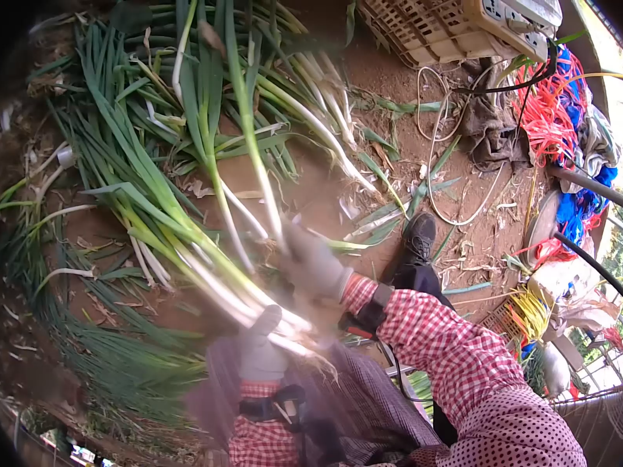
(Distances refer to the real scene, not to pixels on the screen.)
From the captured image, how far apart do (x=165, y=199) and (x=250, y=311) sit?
205 millimetres

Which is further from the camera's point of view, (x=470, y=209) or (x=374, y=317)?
(x=470, y=209)

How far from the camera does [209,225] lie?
544mm

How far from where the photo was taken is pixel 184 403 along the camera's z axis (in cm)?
80.4

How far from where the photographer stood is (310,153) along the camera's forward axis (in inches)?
20.00

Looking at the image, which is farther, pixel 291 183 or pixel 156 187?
pixel 291 183

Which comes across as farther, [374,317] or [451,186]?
[451,186]

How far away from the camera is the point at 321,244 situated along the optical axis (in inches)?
13.67

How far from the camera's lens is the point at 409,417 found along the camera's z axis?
0.962 feet

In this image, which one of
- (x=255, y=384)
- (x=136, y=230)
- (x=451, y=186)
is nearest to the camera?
(x=255, y=384)

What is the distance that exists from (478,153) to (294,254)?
62.0 centimetres

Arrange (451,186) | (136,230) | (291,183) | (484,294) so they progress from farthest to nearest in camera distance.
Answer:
(484,294)
(451,186)
(291,183)
(136,230)

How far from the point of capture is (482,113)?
47.4cm

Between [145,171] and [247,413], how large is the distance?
386 mm

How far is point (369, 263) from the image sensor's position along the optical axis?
65.4 centimetres

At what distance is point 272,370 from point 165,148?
0.47 metres

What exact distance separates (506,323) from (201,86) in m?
1.50

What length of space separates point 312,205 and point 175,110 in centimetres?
38.2

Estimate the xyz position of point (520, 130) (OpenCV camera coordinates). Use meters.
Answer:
(0.638, -0.339, 0.475)

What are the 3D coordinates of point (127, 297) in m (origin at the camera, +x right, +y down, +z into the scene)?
(-0.605, 0.193, 0.588)

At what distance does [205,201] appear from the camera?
20.16 inches

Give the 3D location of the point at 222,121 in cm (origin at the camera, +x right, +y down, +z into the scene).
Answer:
(-18.9, -23.8, 44.2)

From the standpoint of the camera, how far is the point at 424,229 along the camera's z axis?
601 mm
